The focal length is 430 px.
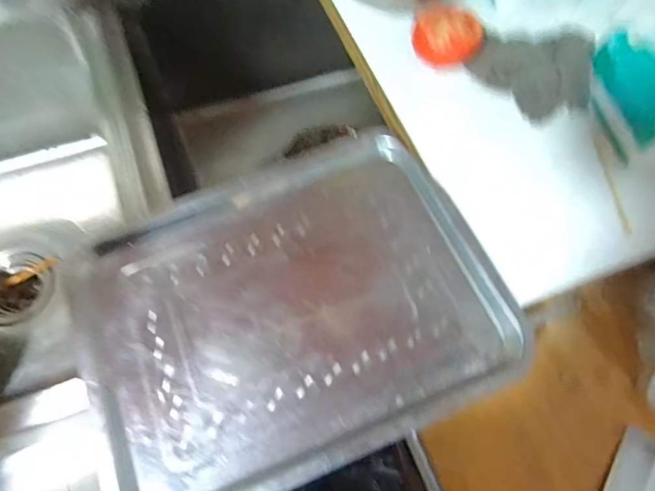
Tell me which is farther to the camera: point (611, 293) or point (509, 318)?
point (611, 293)

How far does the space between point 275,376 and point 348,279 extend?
4.16 inches

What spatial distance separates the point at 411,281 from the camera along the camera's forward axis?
385mm

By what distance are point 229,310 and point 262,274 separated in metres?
0.04

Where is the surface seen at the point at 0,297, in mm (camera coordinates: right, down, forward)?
(-487, 78, 610)

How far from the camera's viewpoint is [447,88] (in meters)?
0.48

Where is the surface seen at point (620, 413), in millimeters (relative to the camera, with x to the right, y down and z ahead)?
(274, 158, 415)

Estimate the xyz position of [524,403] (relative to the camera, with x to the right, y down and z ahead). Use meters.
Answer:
(0.185, 0.150, 0.413)

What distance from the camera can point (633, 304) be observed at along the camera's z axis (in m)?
0.44

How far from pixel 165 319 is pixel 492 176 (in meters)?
0.35

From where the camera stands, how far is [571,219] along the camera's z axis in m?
0.40

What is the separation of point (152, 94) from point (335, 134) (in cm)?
35.7

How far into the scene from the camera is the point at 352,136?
0.43 m

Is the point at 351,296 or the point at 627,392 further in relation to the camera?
the point at 627,392

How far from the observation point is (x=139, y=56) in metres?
0.58

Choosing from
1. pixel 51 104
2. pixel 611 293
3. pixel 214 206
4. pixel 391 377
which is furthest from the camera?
pixel 51 104

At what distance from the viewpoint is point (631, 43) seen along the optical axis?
41.6 centimetres

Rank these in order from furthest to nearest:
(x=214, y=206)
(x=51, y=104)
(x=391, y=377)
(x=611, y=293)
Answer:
(x=51, y=104)
(x=611, y=293)
(x=214, y=206)
(x=391, y=377)

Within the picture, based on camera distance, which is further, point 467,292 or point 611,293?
point 611,293

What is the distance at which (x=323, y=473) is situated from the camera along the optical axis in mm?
304

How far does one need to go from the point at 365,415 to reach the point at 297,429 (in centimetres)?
5.4

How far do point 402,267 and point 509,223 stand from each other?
0.390 ft

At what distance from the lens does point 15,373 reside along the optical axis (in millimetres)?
538
